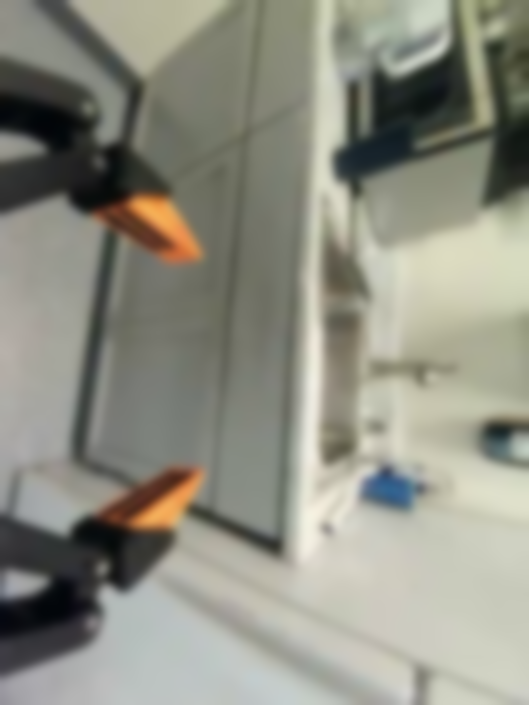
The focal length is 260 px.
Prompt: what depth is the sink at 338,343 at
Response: 92.2 cm

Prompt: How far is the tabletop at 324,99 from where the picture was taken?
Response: 58.7 cm

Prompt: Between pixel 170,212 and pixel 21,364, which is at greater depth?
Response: Pixel 21,364

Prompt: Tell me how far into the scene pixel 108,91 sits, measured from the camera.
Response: 102.5 cm

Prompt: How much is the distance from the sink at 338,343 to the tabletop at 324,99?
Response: 64.2 cm

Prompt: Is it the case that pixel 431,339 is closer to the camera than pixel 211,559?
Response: No

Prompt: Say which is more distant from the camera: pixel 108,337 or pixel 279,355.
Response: Pixel 108,337

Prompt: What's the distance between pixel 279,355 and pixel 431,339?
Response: 70.2 cm

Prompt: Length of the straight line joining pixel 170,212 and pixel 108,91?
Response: 143.8 cm

